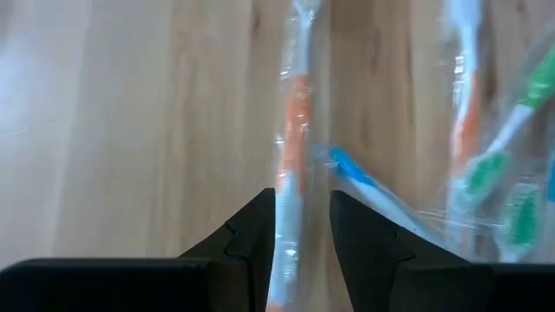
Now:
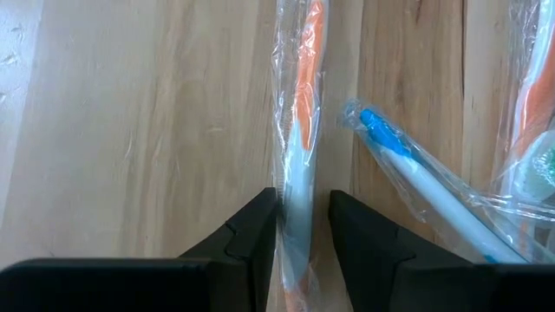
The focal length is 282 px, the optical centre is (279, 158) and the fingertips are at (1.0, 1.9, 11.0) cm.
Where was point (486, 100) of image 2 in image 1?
[431, 135]
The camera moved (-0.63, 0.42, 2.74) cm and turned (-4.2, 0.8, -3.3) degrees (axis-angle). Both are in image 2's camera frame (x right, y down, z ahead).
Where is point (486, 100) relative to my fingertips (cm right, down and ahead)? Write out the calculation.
Match in image 1: (431, 135)
Lens distortion: small
Without the rotation = (431, 135) rotated by (4.2, -0.8, 3.3) degrees = (429, 123)
Parallax in x = 429 - 486 = -57 px
Pixels from centre = 429 - 279 = 150 px
Depth = (focal length × move right - pixels from centre × move ahead) / parallax = (282 × (-0.63) - 150 × 2.74) / (-57) = (-177.66 - 411) / (-57) = -588.66 / (-57) = 10.3 cm
Right of the camera ≈ 7.7 cm
Down from the camera ≈ -2.2 cm
Offset = (right, down, depth) - fingertips = (7.7, -2.2, 10.3) - (1.0, 1.9, 11.0) = (6.7, -4.1, -0.7) cm
Between the fingers? no
